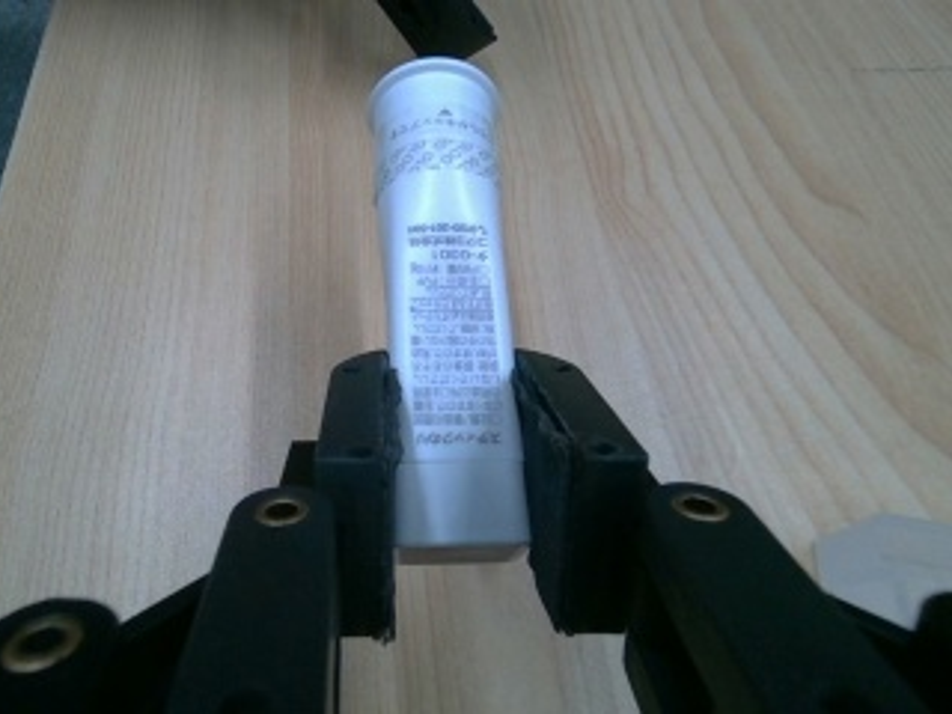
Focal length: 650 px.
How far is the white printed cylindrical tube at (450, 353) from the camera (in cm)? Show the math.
Actual span: about 7.6 cm
Edges: (432, 60), (464, 561)
Span in pixels = sqrt((464 - 432)^2 + (561 - 60)^2) = 502 px
Distance = focal length * actual span / span in pixels = 650 * 7.6 / 502 = 9.8 cm
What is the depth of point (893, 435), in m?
0.16
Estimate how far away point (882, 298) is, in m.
0.18
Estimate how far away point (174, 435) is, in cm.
15.0
